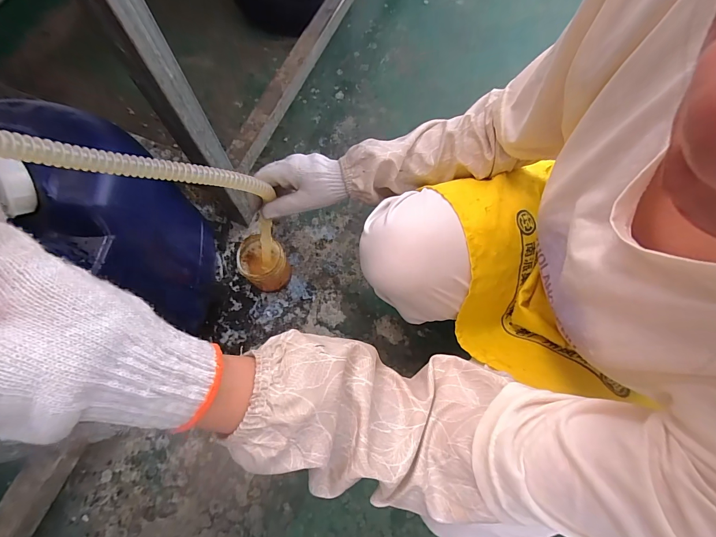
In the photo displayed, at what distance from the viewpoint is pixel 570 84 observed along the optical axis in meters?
0.260

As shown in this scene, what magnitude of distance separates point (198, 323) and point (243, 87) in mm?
624

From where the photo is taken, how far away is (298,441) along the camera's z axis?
0.200m

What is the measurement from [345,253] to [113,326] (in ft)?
1.930

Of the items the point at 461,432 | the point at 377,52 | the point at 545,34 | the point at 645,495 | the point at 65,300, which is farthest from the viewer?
the point at 545,34

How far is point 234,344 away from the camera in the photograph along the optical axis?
2.154 feet

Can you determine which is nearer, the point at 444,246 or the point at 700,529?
the point at 700,529

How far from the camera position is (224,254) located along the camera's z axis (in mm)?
718

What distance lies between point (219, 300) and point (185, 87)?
392 millimetres

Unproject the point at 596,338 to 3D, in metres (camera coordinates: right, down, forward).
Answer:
(0.178, 0.053, 0.252)

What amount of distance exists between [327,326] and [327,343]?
45.0cm

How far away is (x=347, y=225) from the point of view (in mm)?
747

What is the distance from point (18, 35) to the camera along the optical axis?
3.161ft

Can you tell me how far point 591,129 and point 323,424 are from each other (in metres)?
0.281

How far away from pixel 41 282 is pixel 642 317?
12.11 inches

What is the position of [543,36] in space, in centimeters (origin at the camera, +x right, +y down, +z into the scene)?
(56.6, -70.9, 103.3)

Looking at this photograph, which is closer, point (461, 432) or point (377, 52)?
point (461, 432)

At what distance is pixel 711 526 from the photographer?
145 mm

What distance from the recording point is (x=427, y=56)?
0.954 m

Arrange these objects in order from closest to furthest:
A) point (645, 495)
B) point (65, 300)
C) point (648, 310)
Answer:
point (65, 300) → point (645, 495) → point (648, 310)

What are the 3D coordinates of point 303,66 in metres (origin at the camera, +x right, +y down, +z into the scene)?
(-0.110, -0.411, 0.695)

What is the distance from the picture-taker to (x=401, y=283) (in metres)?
0.361

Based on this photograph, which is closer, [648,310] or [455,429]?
[648,310]
